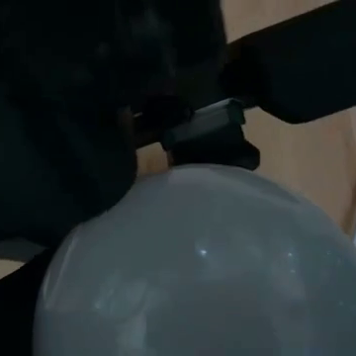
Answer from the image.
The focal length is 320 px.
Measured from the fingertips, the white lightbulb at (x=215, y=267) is 53 mm away.
